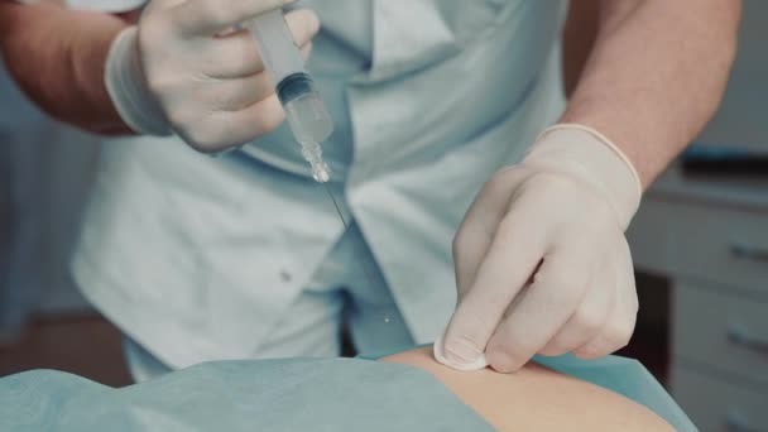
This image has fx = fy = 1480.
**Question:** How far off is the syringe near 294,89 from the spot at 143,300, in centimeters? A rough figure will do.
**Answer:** 40 cm

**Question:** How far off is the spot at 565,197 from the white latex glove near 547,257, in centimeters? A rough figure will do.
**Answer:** 4 cm

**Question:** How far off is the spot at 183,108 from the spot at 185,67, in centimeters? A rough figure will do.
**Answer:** 3 cm

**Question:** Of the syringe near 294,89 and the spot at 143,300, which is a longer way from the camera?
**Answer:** the spot at 143,300

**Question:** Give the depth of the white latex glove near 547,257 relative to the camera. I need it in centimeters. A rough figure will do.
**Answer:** 94 cm

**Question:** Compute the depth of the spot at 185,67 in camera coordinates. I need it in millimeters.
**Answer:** 998 mm

